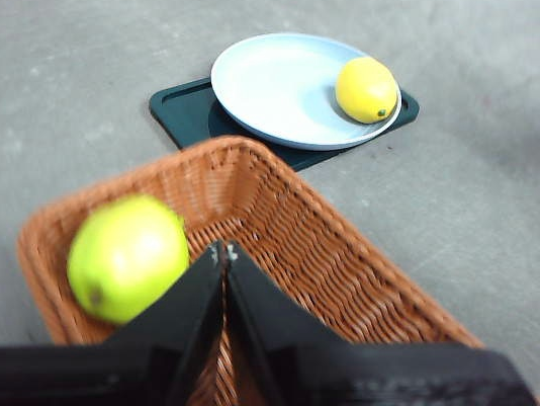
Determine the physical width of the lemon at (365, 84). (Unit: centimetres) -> roughly 6.5 centimetres
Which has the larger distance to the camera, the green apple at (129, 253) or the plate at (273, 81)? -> the plate
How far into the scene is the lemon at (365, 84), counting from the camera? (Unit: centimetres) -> roughly 45.8 centimetres
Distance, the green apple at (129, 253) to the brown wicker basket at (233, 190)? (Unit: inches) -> roughly 5.2 inches
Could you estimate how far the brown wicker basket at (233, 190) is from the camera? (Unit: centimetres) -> roughly 38.3 centimetres
